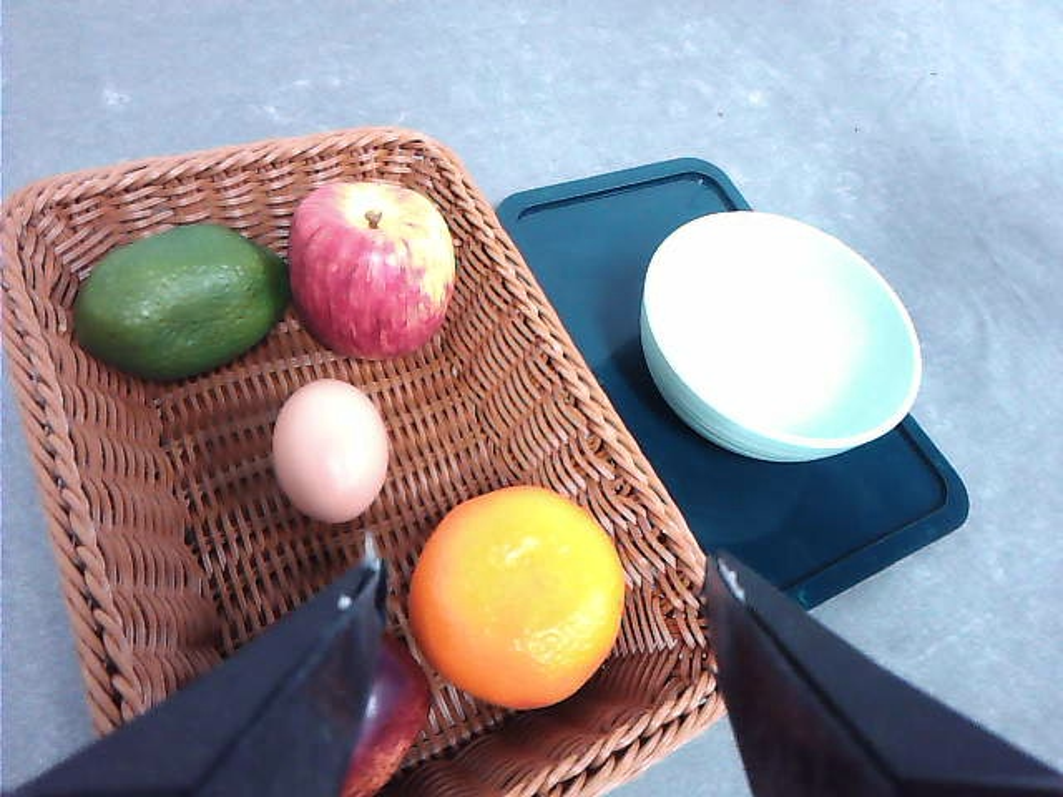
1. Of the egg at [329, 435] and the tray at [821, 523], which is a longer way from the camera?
The more distant is the tray.
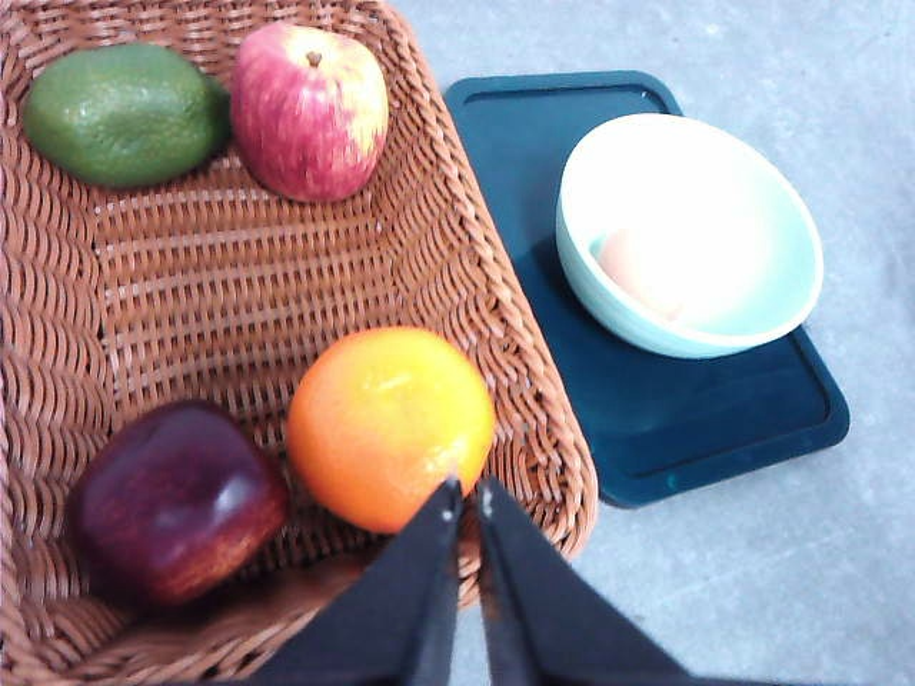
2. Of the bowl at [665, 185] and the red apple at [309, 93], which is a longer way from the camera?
The more distant is the bowl.
